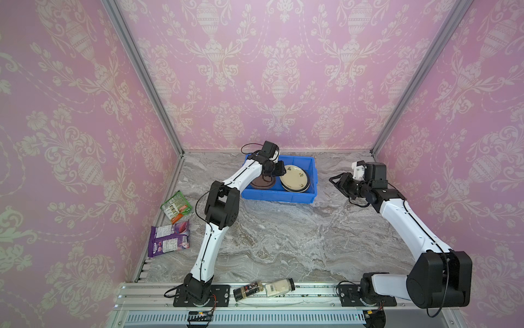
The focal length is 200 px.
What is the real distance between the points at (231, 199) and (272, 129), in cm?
64.0
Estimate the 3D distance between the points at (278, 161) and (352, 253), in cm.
50.5
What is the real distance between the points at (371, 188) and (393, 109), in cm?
62.7
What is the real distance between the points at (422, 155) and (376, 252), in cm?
47.9
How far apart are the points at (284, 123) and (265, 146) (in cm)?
32.9
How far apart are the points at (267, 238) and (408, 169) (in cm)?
76.1
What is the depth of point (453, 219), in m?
0.747
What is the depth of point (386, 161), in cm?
117.0
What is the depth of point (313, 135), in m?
1.187
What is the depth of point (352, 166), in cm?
80.8
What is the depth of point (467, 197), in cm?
70.2
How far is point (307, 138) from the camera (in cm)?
120.5
